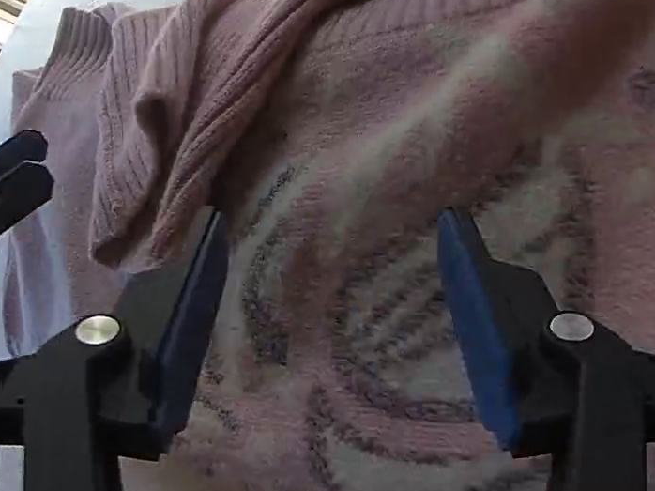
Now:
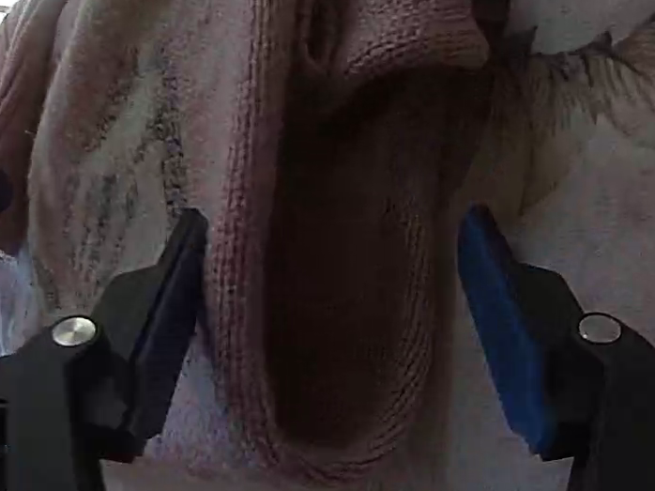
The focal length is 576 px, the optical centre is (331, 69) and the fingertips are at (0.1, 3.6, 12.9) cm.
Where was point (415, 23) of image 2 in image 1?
out of view
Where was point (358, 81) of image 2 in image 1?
out of view
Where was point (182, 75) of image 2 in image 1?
[601, 183]
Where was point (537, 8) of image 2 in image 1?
out of view
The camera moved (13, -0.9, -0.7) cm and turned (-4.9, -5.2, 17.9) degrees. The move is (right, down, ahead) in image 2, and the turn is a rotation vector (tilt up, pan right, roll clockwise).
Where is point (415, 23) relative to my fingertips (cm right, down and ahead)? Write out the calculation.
Same point in image 1: out of view, so can't triangulate
Estimated depth ≈ 12.0 cm
Right of the camera = (x - centre x) · depth / focal length = (415 - 331) · 12.0 / 576 = 1.8 cm
Down from the camera = (y - centre y) · depth / focal length = (23 - 69) · 12.0 / 576 = -1.0 cm
Offset = (right, down, depth) - fingertips = (1.8, -1.0, 12.0) - (0.1, 3.6, 12.9) = (1.7, -4.6, -0.9) cm
Between the fingers? no
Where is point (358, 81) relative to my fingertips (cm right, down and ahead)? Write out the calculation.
Same point in image 1: out of view, so can't triangulate
Estimated depth ≈ 12.2 cm
Right of the camera = (x - centre x) · depth / focal length = (358 - 331) · 12.2 / 576 = 0.6 cm
Down from the camera = (y - centre y) · depth / focal length = (81 - 69) · 12.2 / 576 = 0.3 cm
Offset = (right, down, depth) - fingertips = (0.6, 0.3, 12.2) - (0.1, 3.6, 12.9) = (0.5, -3.3, -0.7) cm
Between the fingers? no
